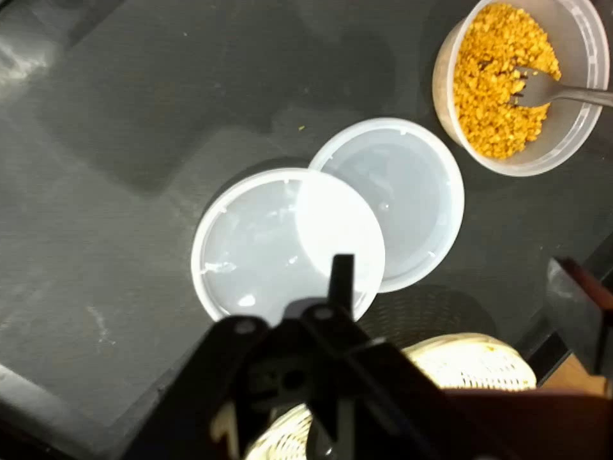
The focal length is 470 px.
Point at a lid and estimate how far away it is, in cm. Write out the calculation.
Location: (290, 218)
Opposite edges: (191, 254), (382, 238)
Size in pixels = √((382 - 191)² + (254 - 238)²) = 192 px
Actual size ≈ 11.7 cm
Depth = focal length × actual size / size in pixels = 470 × 11.7 / 192 = 28.6 cm
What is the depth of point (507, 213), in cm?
35.9
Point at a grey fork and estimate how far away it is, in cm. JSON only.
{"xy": [543, 90], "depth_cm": 31.6}
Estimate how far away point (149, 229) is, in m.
0.28
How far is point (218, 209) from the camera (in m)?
0.28
